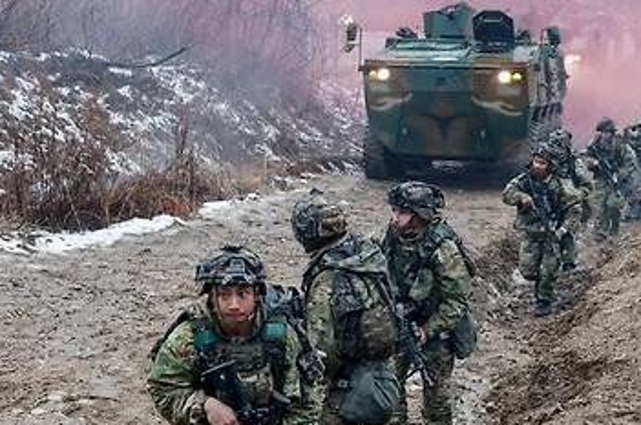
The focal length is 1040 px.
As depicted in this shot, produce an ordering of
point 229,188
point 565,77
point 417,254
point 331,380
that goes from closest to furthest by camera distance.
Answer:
point 331,380 < point 417,254 < point 229,188 < point 565,77

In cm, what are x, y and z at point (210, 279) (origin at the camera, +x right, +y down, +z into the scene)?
(-38, 24, 370)

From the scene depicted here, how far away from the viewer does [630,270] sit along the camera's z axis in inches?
361

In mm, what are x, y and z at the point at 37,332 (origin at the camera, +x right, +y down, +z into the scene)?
(-1952, 838, 7341)

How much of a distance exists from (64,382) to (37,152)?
4.88 m

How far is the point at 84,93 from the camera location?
1486cm

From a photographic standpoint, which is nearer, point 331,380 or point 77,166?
point 331,380

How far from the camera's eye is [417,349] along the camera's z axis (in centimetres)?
550

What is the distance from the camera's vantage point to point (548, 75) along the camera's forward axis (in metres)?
15.5

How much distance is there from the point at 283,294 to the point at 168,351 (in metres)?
0.49

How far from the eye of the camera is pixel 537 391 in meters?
6.92

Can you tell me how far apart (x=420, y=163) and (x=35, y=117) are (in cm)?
587

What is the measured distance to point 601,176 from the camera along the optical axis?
12197 millimetres

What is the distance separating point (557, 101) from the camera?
54.9ft

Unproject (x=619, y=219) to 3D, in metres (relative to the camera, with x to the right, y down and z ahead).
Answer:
(3.76, 0.08, 12.90)

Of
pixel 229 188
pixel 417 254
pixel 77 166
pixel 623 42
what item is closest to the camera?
pixel 417 254

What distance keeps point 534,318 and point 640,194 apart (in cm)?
475

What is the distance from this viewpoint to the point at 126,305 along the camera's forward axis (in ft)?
26.8

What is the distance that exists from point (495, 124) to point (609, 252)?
3.10m

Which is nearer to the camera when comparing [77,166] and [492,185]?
[77,166]

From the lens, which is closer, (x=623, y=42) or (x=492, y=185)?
(x=492, y=185)

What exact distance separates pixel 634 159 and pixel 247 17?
35.2 ft

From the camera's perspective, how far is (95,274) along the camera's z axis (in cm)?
899
